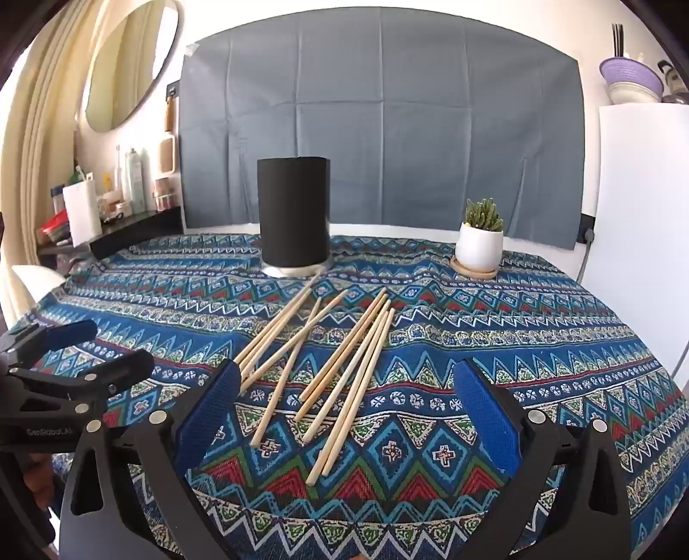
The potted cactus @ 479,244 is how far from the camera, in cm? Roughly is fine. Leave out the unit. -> 36
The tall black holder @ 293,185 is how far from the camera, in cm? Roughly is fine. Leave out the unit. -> 32
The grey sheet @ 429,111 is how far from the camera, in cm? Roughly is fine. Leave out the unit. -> 49
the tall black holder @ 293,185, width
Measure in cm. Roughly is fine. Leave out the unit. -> 10
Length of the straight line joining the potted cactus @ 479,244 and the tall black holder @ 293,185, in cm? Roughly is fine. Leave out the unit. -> 28
